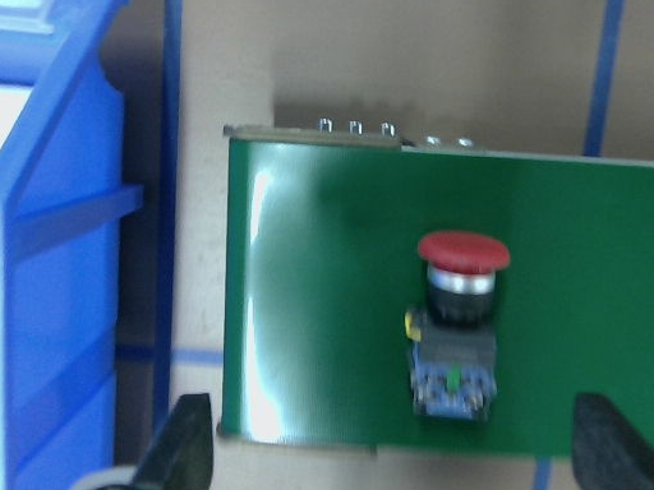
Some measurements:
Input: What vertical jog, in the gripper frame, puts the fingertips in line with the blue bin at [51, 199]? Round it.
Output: The up/down offset of the blue bin at [51, 199] from the tool axis, in the gripper frame, is 4 cm up.
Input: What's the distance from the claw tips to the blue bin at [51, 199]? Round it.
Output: The fingertips are 17 cm from the blue bin at [51, 199].
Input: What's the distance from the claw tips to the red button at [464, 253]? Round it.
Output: The fingertips are 12 cm from the red button at [464, 253].
